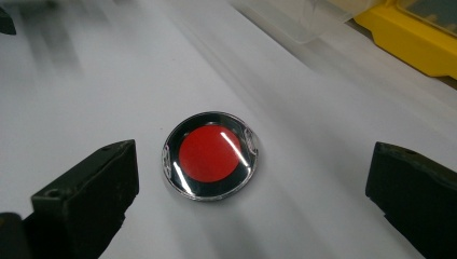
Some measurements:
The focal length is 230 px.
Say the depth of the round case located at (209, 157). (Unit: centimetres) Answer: About 14.8 cm from the camera.
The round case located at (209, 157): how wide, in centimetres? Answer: My estimate is 6.0 cm.
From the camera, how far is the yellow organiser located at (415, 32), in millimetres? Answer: About 168 mm from the camera.
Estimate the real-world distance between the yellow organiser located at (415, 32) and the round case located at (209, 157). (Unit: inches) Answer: Close to 6.8 in.
